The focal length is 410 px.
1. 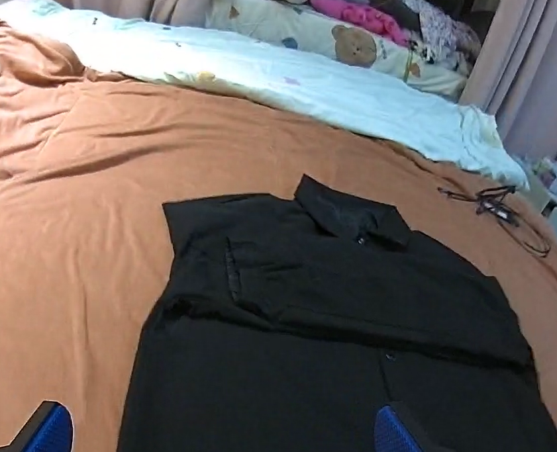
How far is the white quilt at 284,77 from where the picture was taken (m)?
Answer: about 1.017m
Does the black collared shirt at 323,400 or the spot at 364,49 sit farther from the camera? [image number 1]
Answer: the spot at 364,49
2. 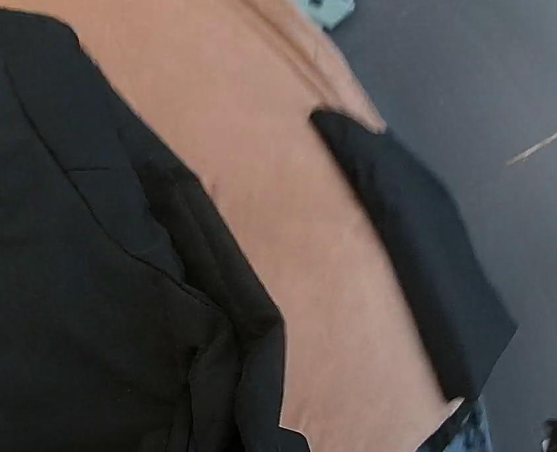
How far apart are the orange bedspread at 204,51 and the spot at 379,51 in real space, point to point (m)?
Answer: about 1.263m
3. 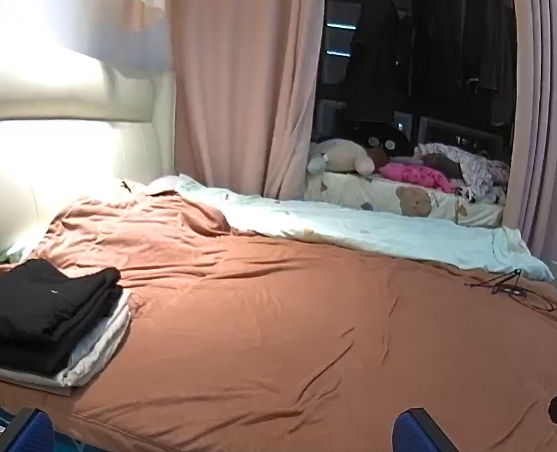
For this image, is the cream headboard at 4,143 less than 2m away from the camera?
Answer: yes
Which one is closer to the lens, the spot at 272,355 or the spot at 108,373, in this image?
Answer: the spot at 108,373
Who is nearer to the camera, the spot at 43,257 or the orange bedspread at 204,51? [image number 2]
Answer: the spot at 43,257
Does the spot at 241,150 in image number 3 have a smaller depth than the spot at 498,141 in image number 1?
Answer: no
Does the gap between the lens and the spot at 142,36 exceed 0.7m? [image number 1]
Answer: yes
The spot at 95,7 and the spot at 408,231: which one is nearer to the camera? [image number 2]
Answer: the spot at 95,7
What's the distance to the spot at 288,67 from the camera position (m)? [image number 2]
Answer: about 0.535m
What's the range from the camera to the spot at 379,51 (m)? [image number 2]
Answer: about 1.465m
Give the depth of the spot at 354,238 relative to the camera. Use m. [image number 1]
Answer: about 0.561m
